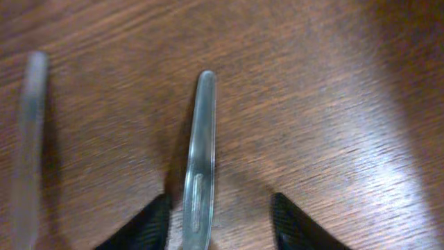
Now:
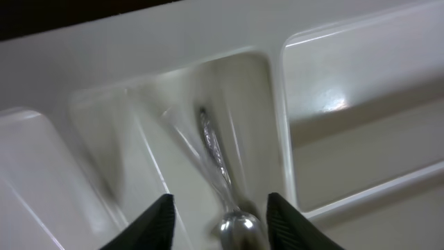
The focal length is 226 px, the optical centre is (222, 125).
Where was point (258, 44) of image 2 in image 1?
out of view
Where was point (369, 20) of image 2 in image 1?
out of view
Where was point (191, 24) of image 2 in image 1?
out of view
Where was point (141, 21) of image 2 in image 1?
out of view
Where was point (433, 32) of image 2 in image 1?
out of view
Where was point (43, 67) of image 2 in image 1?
out of view
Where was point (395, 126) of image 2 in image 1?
out of view
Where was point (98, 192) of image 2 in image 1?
out of view
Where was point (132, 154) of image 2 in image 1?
out of view
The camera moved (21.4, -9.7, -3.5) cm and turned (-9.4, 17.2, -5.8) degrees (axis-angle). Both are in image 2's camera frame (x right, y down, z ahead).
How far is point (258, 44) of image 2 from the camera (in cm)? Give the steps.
In image 1: out of view, so can't triangulate
Depth: about 13.1 cm
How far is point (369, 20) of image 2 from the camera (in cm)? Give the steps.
In image 1: out of view, so can't triangulate
Depth: about 14.4 cm
